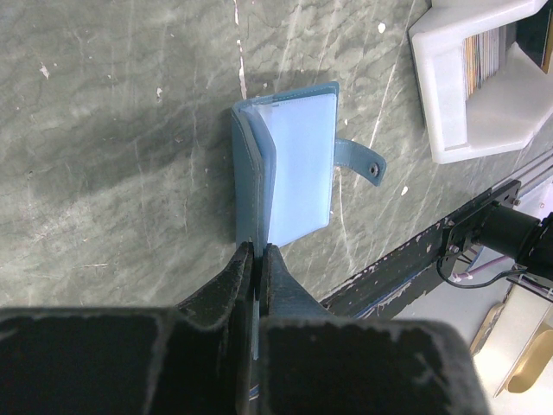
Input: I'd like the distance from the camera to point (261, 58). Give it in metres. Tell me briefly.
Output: Point (261, 58) sits 0.192m from the camera.
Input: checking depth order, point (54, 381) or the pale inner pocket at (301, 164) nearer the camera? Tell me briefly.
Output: Between point (54, 381) and the pale inner pocket at (301, 164), the lens is nearest to point (54, 381).
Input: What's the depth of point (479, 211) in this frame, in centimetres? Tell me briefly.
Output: The range from the camera to point (479, 211) is 46.0cm.
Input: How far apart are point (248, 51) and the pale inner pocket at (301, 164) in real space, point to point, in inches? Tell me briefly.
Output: The straight-line distance between point (248, 51) and the pale inner pocket at (301, 164) is 2.8in.
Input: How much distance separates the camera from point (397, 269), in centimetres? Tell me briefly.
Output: Along the camera's viewing axis, point (397, 269) is 39.7cm out.
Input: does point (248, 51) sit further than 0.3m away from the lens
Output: nope
